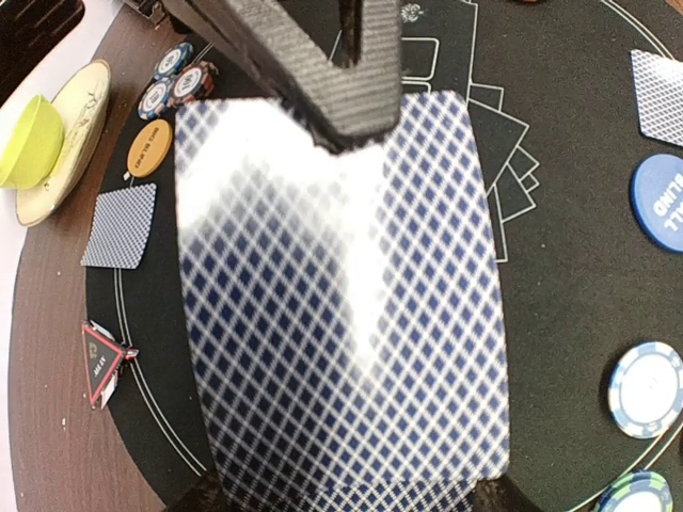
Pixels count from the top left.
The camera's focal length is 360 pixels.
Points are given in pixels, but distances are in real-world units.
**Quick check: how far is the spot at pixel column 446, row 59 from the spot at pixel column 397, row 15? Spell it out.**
Thirteen centimetres.

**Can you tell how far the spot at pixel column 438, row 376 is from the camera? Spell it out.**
Seven centimetres.

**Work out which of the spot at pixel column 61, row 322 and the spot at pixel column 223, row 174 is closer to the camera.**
The spot at pixel column 223, row 174.

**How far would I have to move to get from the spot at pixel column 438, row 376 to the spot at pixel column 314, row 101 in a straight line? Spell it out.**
Six centimetres.

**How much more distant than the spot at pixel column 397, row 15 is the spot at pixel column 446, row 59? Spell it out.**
Eleven centimetres.

